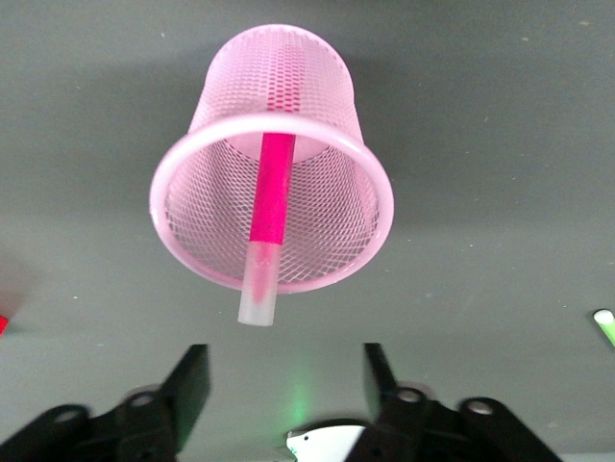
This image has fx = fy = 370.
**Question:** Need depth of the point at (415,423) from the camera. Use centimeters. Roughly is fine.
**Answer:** 10 centimeters

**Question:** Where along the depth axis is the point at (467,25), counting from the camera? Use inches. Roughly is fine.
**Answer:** 7 inches

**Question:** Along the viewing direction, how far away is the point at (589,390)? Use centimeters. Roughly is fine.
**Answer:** 54 centimeters

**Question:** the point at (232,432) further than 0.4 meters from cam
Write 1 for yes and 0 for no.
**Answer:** 1

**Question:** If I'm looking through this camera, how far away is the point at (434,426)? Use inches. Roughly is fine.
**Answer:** 4 inches

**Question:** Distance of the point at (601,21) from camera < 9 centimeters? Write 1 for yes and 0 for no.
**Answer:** 0

